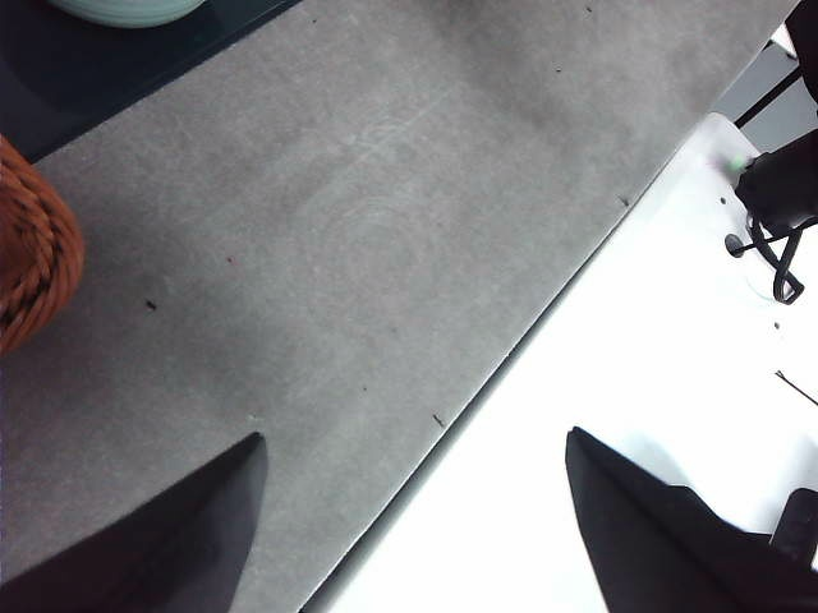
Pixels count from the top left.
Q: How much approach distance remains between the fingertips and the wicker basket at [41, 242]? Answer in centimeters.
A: The wicker basket at [41, 242] is 9.9 cm ahead.
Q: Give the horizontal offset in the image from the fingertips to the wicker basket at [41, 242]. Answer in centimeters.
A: 13.6 cm left.
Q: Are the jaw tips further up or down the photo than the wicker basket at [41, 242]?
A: In the photo, the jaw tips appear further down.
